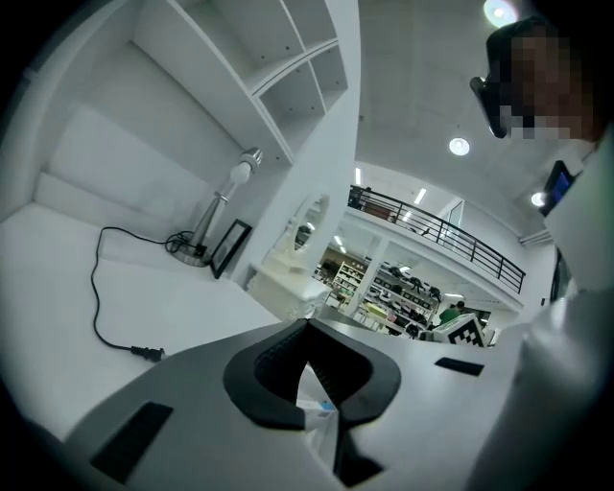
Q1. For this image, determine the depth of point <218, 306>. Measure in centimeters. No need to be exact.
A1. The camera is 31 centimeters from point <218, 306>.

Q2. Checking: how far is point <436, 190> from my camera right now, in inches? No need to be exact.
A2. I'd estimate 144 inches.

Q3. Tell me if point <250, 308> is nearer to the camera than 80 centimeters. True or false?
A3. true

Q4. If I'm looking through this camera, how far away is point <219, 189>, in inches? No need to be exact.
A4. Approximately 17 inches.

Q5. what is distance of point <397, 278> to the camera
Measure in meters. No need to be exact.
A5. Maybe 3.38 meters.

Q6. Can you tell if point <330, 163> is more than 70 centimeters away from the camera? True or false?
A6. true

